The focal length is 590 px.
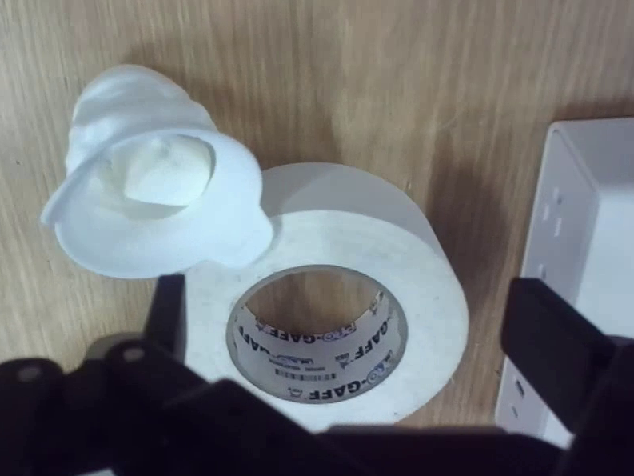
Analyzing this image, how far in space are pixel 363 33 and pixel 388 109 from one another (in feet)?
0.117

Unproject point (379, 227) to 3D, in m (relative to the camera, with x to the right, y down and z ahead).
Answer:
(0.024, -0.004, 0.235)

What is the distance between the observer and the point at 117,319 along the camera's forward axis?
1.061 feet

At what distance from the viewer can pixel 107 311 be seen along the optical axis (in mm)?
320

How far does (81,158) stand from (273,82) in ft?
0.313

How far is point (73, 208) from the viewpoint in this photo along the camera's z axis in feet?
0.682

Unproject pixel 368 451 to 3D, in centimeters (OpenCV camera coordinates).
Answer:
(0.8, 3.3, 9.2)

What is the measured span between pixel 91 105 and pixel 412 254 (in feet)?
0.463

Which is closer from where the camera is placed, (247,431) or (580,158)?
(247,431)

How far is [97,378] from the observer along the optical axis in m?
0.110

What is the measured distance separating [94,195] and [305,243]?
84 mm

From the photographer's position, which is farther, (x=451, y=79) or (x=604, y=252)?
(x=451, y=79)

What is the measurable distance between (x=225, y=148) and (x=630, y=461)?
154 millimetres

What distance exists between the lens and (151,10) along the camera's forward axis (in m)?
0.244

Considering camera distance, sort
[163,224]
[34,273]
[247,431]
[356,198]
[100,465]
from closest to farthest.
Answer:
1. [247,431]
2. [100,465]
3. [163,224]
4. [356,198]
5. [34,273]

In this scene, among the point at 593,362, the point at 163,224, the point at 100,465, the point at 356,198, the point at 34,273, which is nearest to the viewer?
the point at 100,465

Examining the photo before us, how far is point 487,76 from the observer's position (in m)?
0.261

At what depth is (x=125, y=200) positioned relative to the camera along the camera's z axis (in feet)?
0.721

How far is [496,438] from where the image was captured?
3.95 inches

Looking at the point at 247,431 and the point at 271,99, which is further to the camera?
the point at 271,99

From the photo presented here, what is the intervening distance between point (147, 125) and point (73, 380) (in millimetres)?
112

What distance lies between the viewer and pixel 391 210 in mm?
249

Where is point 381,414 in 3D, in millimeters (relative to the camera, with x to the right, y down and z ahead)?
(30, 85, 290)
